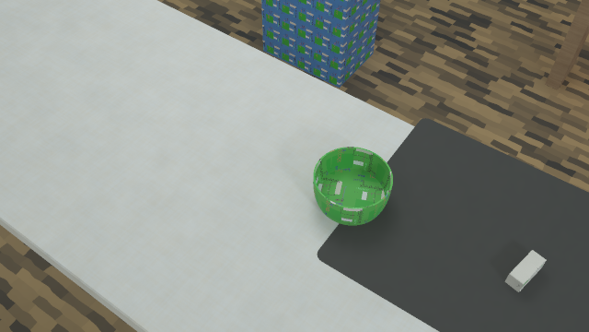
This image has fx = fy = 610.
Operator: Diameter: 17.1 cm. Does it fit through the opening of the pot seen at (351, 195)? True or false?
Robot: false
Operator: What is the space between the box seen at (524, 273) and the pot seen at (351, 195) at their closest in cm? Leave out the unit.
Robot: 18.2
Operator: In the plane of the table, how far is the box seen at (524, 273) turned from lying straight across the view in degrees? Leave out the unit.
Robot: 43
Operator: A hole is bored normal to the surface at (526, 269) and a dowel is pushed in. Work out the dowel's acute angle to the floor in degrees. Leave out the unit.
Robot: 90
